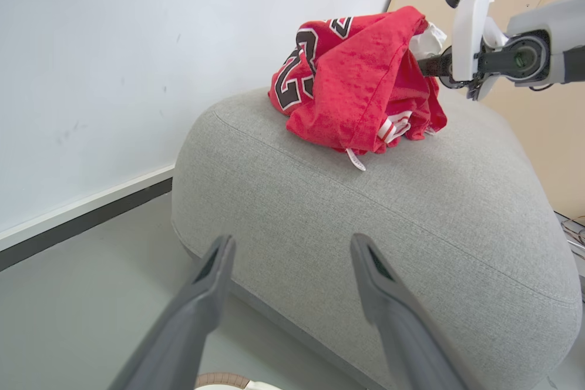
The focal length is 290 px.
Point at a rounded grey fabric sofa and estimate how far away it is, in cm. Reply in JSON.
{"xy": [380, 219], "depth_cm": 32.2}
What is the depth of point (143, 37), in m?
0.484
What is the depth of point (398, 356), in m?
0.069
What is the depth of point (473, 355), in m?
0.308
